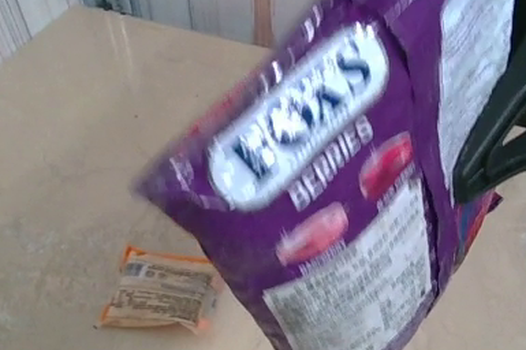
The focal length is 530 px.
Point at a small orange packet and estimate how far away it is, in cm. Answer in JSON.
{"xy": [161, 290], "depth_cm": 44.8}
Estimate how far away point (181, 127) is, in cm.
61.4
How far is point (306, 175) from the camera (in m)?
0.104
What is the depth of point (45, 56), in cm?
69.9
